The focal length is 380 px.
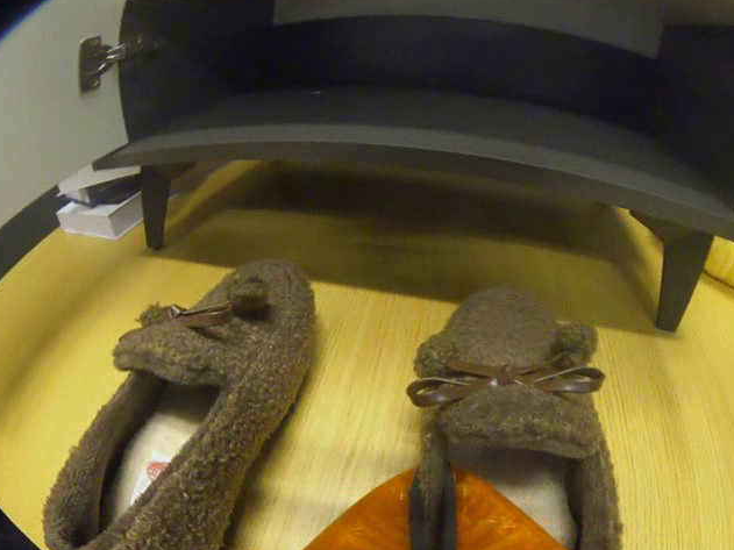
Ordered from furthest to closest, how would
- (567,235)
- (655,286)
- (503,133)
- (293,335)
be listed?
(567,235) → (655,286) → (503,133) → (293,335)

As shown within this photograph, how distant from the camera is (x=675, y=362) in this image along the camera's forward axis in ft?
0.62

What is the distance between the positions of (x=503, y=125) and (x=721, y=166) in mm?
166

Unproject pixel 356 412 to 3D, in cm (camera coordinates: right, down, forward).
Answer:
(-0.7, 8.0, 18.2)

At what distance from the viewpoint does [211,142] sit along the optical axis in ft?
0.69

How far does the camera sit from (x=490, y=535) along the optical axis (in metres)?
0.08

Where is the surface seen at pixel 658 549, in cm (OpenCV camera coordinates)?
(13.9, 15.3, 9.0)

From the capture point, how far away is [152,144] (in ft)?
0.76

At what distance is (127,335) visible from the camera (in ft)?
0.45

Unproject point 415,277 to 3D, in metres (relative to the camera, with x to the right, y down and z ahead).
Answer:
(0.036, 0.002, 0.272)

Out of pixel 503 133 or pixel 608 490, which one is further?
pixel 503 133

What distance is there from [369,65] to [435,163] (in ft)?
0.97

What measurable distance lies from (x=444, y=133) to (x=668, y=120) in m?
0.26

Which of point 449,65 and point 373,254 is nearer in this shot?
point 373,254

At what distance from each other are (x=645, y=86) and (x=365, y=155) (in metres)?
0.36

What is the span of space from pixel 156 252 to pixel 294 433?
0.25m

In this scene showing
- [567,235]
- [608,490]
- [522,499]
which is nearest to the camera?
[608,490]

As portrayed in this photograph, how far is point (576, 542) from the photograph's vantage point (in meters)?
0.09

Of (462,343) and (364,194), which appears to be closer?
(462,343)

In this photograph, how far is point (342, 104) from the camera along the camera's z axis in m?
0.28

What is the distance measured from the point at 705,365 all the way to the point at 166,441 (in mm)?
353

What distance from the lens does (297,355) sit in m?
0.17

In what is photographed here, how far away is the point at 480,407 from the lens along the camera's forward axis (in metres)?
0.11
